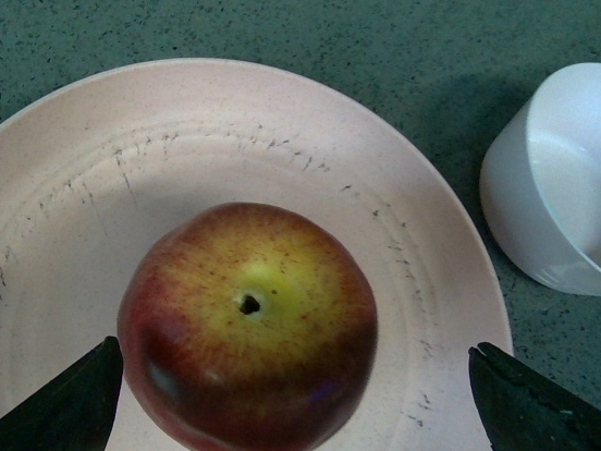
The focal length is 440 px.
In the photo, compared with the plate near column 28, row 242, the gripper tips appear lower.
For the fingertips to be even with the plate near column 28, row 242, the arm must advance 2.8 inches.
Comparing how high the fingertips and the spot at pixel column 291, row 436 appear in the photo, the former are higher.
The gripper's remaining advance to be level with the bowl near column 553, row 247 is 3.4 inches.
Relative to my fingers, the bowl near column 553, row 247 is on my right.
